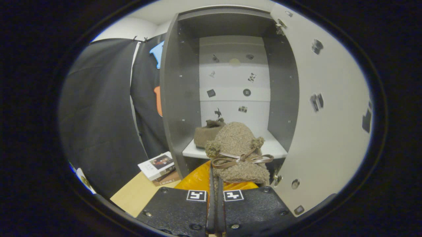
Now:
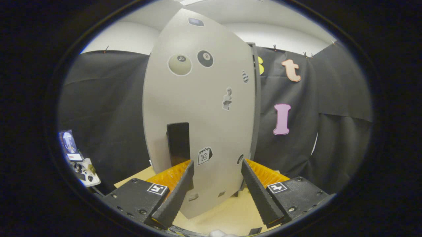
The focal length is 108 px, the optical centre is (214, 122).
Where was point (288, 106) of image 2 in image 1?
hidden
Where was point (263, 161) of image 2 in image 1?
hidden
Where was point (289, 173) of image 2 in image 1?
hidden
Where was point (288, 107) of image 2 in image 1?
hidden
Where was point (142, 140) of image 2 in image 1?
[127, 139]
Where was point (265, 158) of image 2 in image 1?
hidden
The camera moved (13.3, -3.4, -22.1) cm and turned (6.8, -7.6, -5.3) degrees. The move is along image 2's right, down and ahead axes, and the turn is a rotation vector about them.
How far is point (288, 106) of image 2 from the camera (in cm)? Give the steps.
Same point in image 1: hidden, so can't triangulate
Depth ≈ 83.2 cm
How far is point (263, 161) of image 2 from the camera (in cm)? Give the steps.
Same point in image 1: hidden, so can't triangulate
Depth ≈ 95.6 cm
